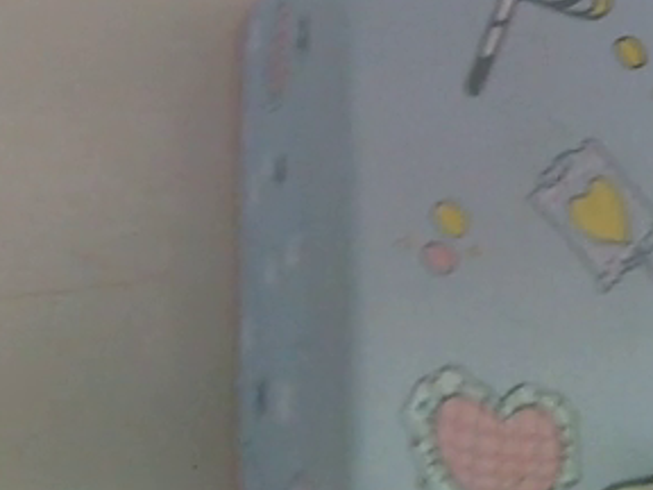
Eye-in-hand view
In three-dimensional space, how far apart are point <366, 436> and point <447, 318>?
14 millimetres
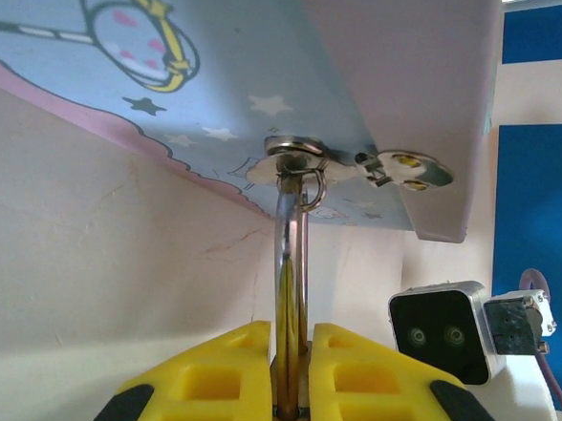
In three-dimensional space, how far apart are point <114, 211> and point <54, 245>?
15 millimetres
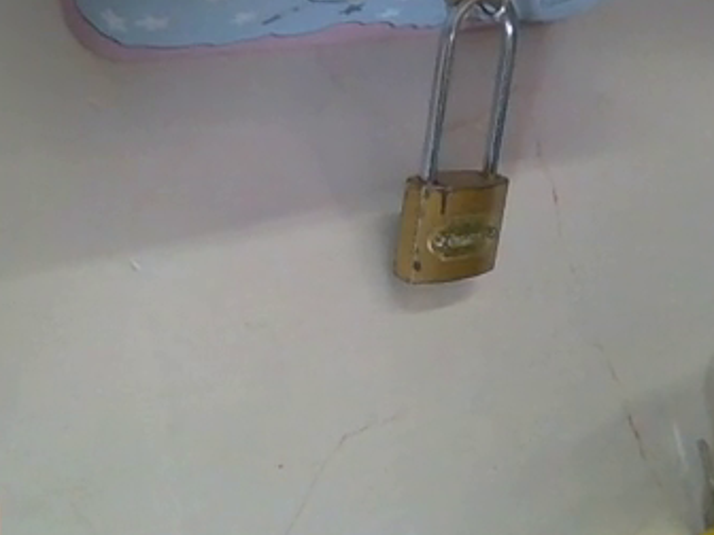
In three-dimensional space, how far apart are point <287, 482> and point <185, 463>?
25 millimetres
